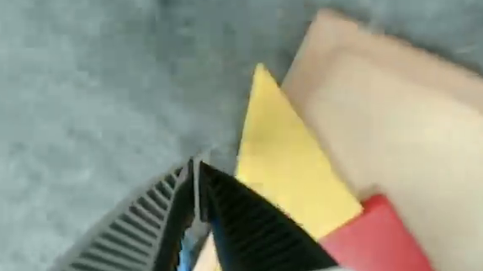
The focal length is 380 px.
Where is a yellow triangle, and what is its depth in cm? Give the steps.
Position in the image: (283, 165)
Opposite edges: (246, 115), (328, 233)
Size in pixels = √((328 − 246)² + (233 − 115)²) = 144 px
True size ≈ 6.1 cm
Distance = focal length × true size / size in pixels = 380 × 6.1 / 144 = 16.1 cm
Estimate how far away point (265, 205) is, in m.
0.10
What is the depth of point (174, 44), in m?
0.15
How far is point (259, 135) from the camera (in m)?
0.15
